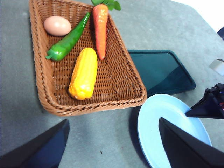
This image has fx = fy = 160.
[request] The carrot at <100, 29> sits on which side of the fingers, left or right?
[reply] left
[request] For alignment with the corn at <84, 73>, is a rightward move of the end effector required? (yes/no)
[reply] no
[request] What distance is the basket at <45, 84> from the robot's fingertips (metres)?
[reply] 0.166 m
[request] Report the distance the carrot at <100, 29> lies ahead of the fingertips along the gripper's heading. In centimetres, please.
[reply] 31.8 cm
